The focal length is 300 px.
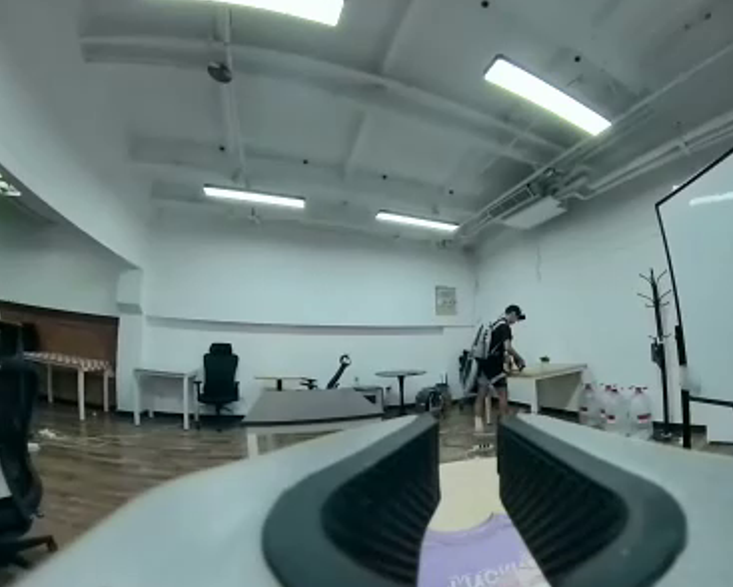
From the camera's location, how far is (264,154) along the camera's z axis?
12.273 feet

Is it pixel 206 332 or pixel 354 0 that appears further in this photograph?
pixel 206 332

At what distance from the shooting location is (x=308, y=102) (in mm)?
2854

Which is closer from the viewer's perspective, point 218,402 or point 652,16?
point 652,16

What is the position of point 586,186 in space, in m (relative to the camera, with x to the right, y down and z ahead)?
(2.359, -1.195, 2.595)

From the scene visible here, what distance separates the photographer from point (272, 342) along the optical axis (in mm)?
4849

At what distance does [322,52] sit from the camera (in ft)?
7.491

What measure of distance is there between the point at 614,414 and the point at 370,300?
393.8 centimetres

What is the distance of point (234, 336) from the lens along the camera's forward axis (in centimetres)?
475.0

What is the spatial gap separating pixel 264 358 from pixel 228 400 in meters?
0.840

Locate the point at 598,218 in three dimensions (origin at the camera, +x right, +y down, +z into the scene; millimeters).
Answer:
(2823, -931, 2927)

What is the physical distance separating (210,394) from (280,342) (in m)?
1.257

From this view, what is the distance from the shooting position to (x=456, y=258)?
18.625 feet

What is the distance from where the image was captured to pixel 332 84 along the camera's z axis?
2433mm

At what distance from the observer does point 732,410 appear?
123.6cm

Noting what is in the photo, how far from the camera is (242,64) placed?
227.3 centimetres

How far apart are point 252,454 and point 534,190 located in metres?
3.662

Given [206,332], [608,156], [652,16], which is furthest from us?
[206,332]

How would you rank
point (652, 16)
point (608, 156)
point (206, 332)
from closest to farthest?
1. point (652, 16)
2. point (608, 156)
3. point (206, 332)

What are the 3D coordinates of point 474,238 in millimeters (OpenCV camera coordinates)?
(2088, -1089, 5628)

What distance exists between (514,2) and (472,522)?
3.017m

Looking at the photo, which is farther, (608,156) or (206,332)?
(206,332)

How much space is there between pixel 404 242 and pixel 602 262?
341.9 cm
